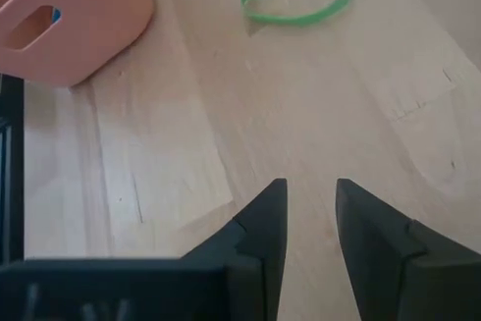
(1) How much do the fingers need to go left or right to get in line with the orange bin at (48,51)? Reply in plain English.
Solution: The sideways correction needed to align the end effector with the orange bin at (48,51) is 7.1 inches to the left.
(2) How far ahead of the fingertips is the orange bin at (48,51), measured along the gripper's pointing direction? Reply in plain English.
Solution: Along the gripper's pointing direction, the orange bin at (48,51) lies ahead of the fingertips by 5.4 inches.
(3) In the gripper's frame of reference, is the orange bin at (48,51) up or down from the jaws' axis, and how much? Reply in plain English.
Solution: The TCP, moving up or down in the gripper's own frame to center on the orange bin at (48,51), needs to go 1.5 inches up.
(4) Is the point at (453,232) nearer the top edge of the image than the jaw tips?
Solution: No.
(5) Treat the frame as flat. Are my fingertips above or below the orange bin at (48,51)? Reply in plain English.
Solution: The fingertips appear below the orange bin at (48,51) in the frame.
